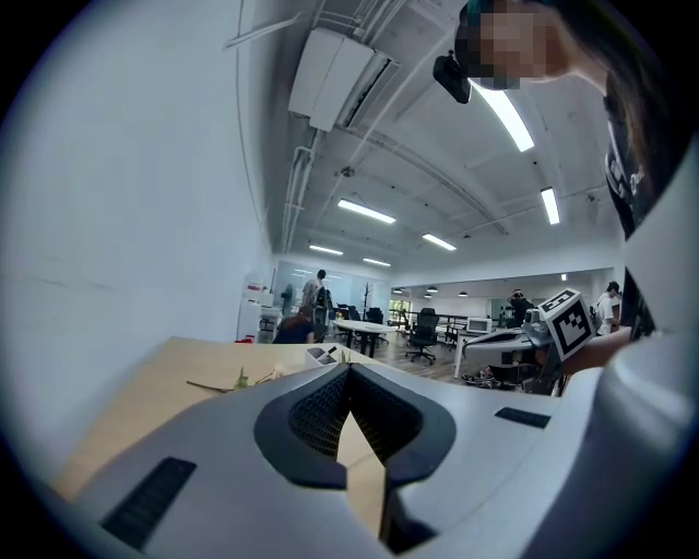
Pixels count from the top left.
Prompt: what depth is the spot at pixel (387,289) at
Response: The depth is 538.3 cm.

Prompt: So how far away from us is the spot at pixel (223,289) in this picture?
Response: It's about 145.8 cm away.

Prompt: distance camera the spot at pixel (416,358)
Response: Close to 332.5 cm.

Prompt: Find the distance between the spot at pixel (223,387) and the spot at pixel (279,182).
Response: Roughly 380.9 cm in a straight line.

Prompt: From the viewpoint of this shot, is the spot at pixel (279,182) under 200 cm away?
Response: No

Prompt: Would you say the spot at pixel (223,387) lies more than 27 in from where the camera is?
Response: No

